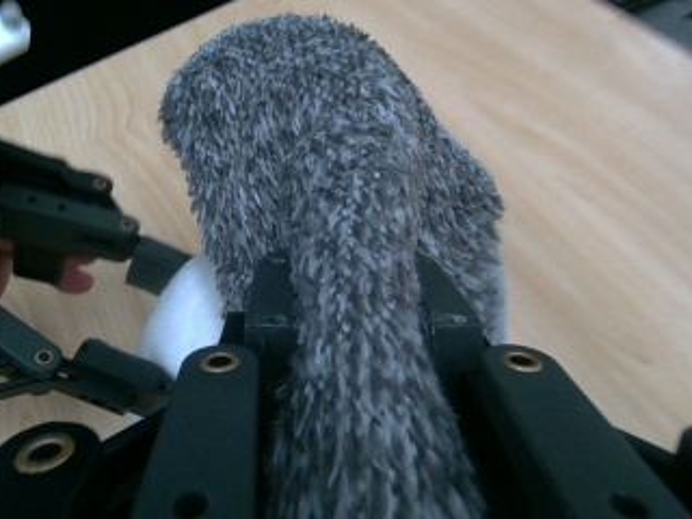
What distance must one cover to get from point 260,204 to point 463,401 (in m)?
0.060

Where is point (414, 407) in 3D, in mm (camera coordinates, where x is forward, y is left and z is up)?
(69, -10, -21)

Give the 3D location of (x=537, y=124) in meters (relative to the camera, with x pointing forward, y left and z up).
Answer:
(0.315, -0.123, 0.087)

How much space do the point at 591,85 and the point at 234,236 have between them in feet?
1.026

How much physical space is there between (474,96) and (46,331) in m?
0.312

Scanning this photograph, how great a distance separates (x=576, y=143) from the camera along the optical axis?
306 millimetres

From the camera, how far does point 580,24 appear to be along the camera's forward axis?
361mm

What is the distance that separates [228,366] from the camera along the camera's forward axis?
0.229ft

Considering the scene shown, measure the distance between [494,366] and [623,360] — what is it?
203mm

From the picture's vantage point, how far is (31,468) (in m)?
0.052

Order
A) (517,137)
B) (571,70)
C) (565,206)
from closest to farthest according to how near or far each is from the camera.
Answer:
(565,206)
(517,137)
(571,70)

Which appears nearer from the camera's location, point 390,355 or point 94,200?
point 390,355

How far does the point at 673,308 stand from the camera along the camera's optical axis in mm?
251

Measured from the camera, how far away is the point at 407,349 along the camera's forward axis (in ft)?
0.244

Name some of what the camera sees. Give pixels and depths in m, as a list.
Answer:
- fuzzy grey cloth (334,163): 0.095 m

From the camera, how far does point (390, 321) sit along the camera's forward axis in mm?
76

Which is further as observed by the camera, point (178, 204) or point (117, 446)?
point (178, 204)

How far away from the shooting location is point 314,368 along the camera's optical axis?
0.240 feet
